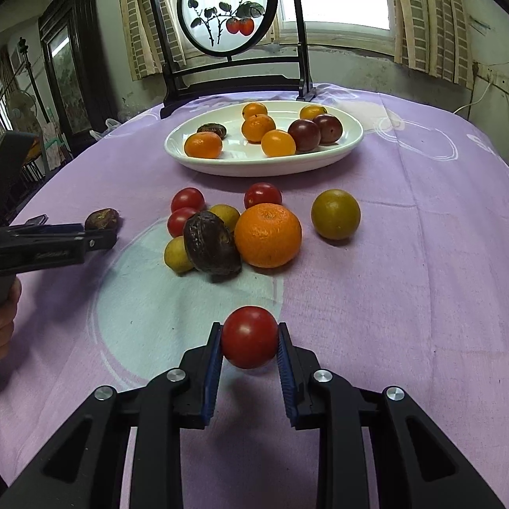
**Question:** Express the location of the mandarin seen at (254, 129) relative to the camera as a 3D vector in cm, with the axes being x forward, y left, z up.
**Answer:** (27.0, -0.5, 17.5)

